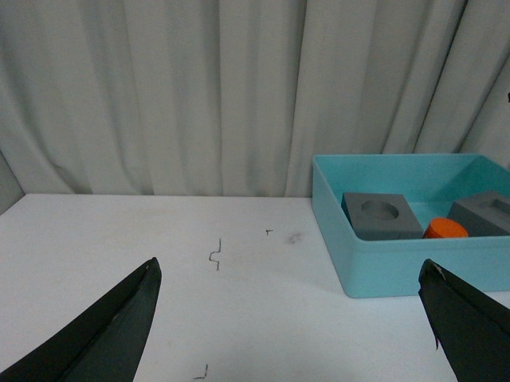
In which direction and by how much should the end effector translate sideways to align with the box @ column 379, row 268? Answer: right 13.9 cm
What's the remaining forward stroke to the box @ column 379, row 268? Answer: about 20.2 cm
